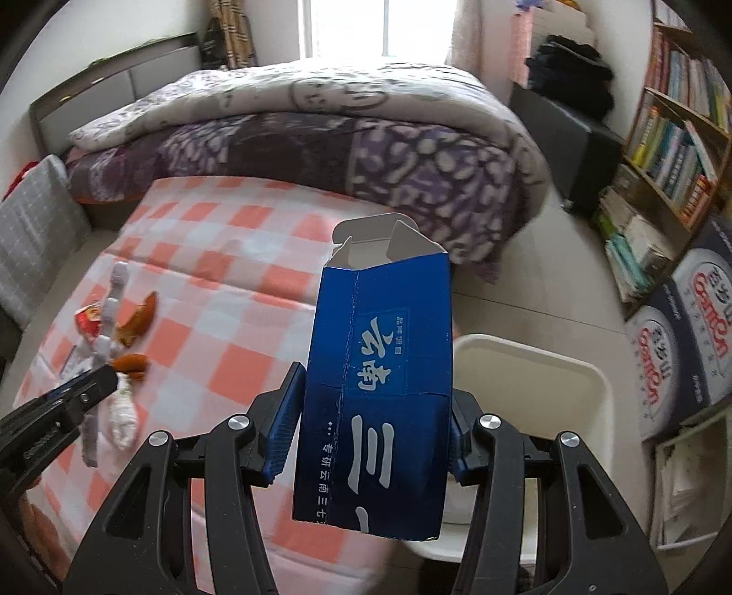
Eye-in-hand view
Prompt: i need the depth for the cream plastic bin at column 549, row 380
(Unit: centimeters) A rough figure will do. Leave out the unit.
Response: 27

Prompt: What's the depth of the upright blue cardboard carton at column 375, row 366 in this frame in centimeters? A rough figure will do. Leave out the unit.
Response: 10

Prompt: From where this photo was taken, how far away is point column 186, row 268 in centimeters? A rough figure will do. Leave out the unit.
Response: 33

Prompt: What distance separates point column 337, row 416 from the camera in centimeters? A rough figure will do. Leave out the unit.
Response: 9

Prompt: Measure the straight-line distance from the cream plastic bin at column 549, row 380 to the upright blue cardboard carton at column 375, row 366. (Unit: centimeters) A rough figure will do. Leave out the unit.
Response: 29

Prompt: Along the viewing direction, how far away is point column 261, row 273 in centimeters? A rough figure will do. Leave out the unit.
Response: 33

